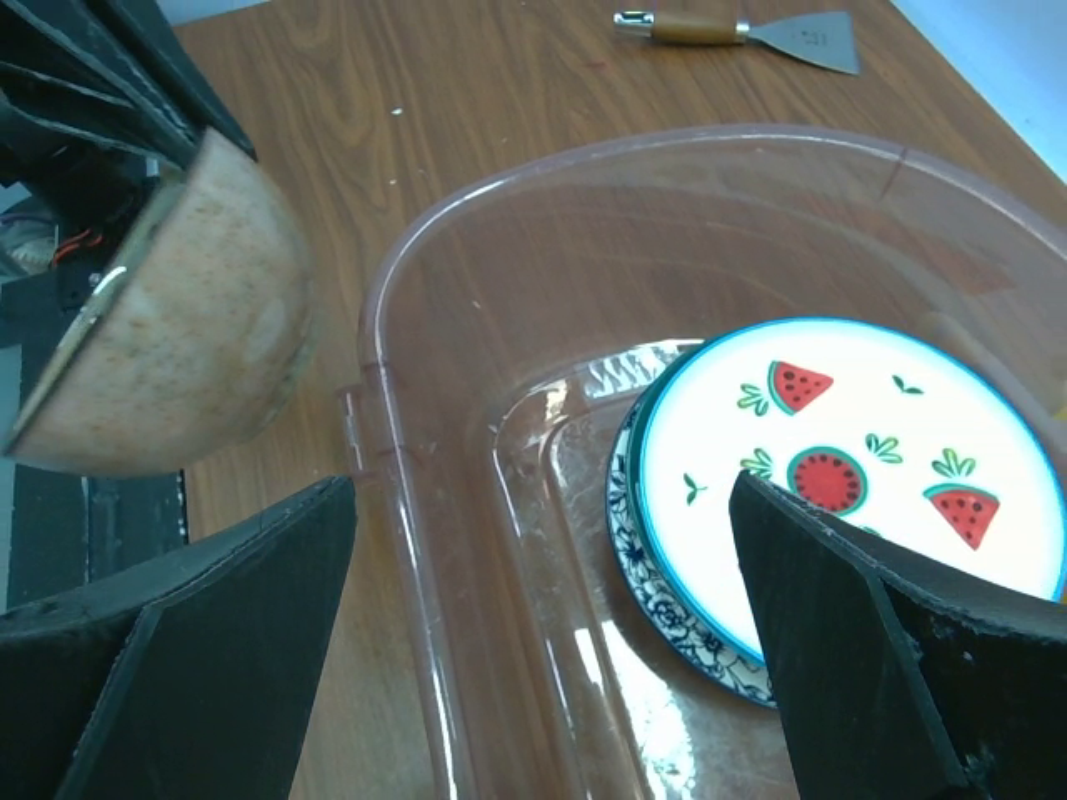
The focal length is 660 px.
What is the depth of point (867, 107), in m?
0.562
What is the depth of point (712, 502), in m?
0.342
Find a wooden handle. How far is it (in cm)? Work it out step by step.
Pixel: (672, 25)
Edge pixels: (652, 28), (737, 28)
Span in pixels = 737 - 652 = 85 px
Physical span ~ 7.7 cm
Depth = focal length * physical span / span in pixels = 660 * 7.7 / 85 = 59.8 cm
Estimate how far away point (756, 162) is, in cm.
34.3
